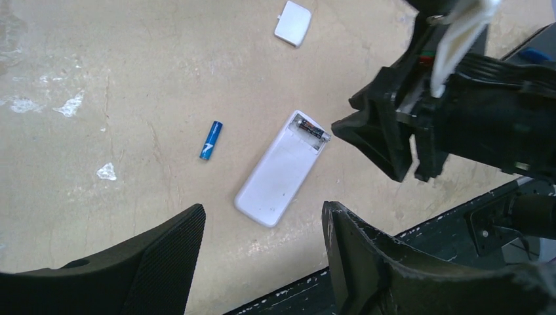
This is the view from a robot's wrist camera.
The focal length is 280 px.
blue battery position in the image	<211, 140>
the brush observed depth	Not found.
